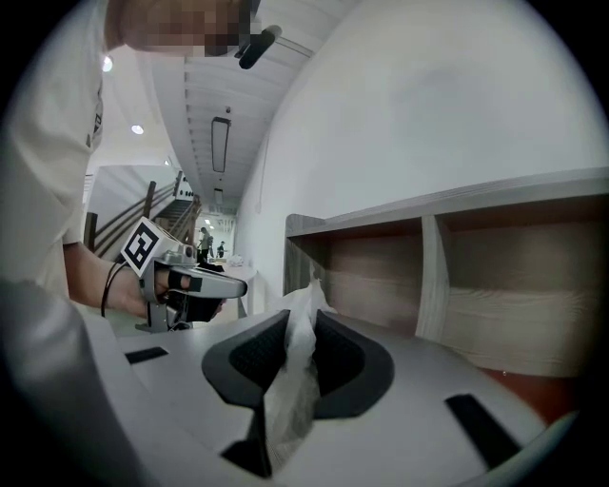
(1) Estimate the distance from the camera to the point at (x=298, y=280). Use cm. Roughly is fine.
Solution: 38 cm
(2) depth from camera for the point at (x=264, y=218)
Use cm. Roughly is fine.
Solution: 116 cm
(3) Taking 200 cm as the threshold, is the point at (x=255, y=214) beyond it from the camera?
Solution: no
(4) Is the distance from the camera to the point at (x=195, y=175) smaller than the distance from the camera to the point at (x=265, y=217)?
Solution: no
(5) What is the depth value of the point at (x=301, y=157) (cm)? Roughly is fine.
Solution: 64 cm
